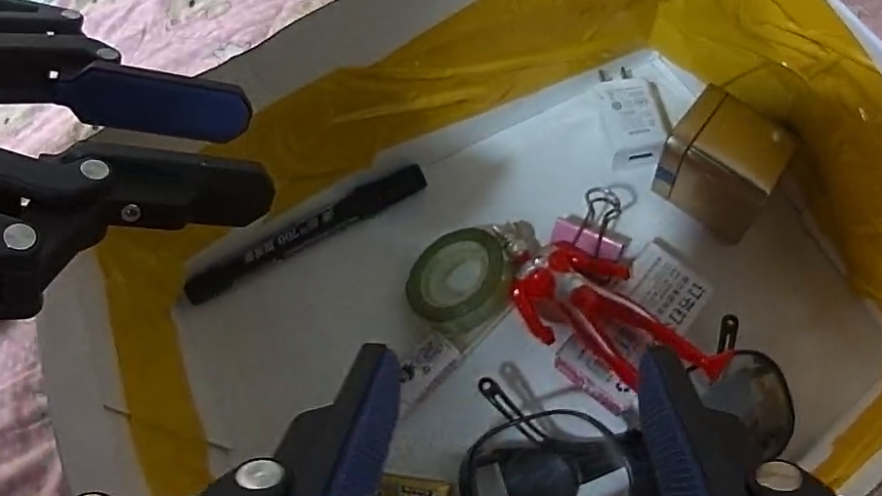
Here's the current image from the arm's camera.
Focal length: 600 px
- Looking at the picture, what's the actual width of the green tape roll in centimeters? Format: JSON
- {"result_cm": 4.9}
